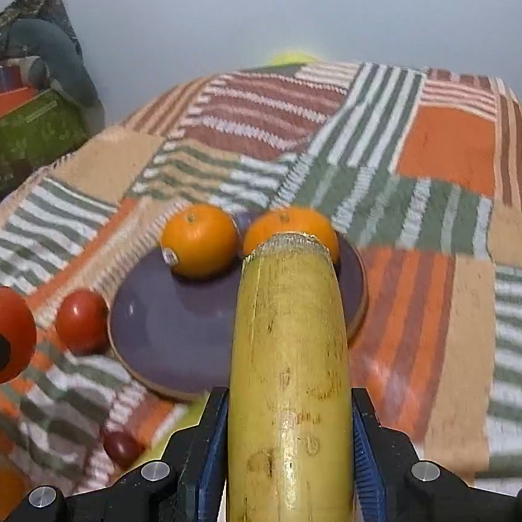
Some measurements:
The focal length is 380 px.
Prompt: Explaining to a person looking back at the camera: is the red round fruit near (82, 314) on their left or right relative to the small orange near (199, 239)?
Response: right

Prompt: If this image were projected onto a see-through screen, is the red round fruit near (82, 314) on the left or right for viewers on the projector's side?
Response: left

